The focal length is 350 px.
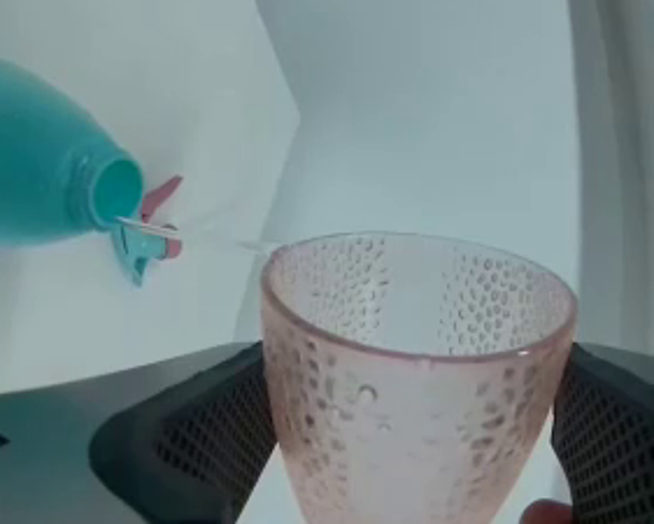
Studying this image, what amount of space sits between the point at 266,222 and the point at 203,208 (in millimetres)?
237

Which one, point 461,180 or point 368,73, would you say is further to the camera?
point 368,73

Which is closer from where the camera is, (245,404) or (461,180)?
(245,404)

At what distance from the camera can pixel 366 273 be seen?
10.9 centimetres

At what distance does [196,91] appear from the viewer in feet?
1.093

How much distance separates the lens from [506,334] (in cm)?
9.4

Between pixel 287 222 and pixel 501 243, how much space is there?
0.388m

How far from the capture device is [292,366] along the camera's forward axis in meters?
0.071

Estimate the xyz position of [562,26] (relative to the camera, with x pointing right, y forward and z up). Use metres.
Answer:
(0.580, 0.619, 0.583)

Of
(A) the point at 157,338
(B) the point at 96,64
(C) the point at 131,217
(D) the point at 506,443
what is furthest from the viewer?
(A) the point at 157,338

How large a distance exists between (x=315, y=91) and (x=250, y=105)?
11.68 inches

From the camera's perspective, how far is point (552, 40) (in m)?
0.617

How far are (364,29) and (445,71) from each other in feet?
0.743

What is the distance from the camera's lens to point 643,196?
52.9 centimetres

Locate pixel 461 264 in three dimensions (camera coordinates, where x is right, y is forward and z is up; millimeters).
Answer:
(41, 103, -2)

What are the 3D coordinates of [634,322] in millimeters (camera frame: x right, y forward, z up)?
(551, 506, -146)

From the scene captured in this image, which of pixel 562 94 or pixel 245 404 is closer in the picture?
pixel 245 404

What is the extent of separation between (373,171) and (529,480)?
24.21 inches

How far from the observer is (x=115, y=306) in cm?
31.2

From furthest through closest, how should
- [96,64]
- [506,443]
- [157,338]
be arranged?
1. [157,338]
2. [96,64]
3. [506,443]

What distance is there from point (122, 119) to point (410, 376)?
29.9 centimetres

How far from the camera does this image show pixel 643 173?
52.5cm

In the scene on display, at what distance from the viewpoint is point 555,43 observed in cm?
61.5
